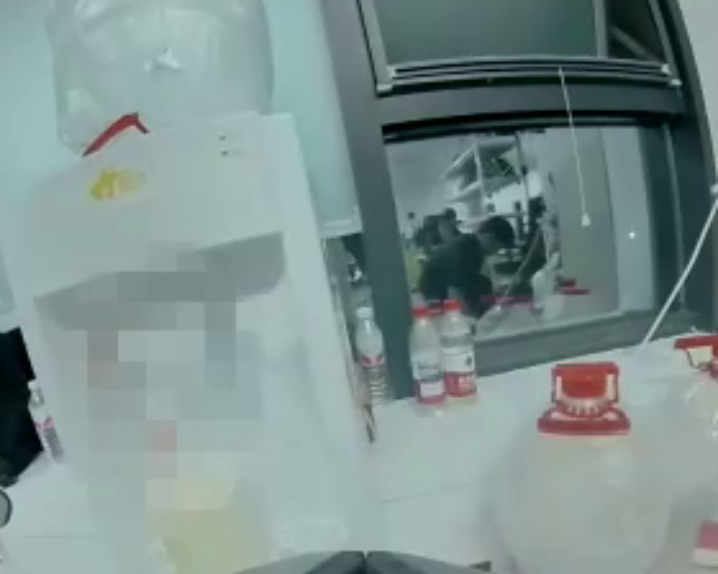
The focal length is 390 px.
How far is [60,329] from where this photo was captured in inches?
12.47

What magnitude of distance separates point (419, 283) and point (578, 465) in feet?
2.277

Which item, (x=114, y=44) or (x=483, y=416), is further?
(x=483, y=416)

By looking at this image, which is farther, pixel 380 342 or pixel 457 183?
pixel 457 183

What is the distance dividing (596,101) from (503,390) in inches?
30.28

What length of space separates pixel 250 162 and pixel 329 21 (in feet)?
2.483

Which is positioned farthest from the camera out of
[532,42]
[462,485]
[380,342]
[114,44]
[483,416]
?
[532,42]

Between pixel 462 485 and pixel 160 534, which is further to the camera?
pixel 462 485

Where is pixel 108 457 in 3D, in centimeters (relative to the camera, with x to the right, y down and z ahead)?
(-26.1, 16.6, 33.3)

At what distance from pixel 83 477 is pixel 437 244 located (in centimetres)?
93.3

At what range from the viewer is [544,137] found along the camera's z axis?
41.09 inches

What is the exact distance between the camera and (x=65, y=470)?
0.766m

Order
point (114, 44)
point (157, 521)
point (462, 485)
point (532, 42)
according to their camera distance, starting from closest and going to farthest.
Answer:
point (157, 521) → point (114, 44) → point (462, 485) → point (532, 42)

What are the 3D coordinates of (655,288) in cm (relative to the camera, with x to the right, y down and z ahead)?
(96.5, -3.0, 110.0)

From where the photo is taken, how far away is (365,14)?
34.13 inches

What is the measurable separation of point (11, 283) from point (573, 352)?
1.107 m

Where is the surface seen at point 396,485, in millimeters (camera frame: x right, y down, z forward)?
(67, 350, 625)

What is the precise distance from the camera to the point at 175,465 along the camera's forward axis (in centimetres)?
34.5

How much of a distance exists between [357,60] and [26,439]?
130.6cm

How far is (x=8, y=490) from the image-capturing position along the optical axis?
692mm

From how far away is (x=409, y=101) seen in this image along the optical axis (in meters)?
0.874

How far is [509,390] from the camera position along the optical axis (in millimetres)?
823

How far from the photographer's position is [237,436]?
0.344 meters
